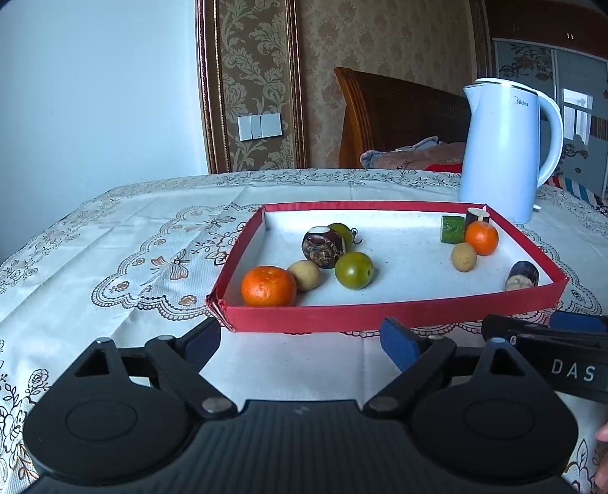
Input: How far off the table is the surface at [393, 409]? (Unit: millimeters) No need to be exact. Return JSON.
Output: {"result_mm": 99}
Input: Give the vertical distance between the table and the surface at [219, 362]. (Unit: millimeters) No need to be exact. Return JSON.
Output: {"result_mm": 0}
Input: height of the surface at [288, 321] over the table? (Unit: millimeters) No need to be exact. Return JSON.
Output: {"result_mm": 16}
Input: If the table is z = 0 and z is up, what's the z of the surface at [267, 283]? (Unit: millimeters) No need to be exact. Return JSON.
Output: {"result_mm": 32}
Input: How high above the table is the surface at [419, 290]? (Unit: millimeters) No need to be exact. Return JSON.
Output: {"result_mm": 0}
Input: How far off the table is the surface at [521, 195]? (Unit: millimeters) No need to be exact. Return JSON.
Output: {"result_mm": 45}
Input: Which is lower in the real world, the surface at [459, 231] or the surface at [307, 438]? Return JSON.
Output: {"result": "surface at [459, 231]"}
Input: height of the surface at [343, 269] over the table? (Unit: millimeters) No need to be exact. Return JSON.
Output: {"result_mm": 23}
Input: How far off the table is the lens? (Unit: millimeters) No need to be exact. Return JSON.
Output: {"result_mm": 161}
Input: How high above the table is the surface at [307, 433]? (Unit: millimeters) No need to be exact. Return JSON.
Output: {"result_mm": 103}
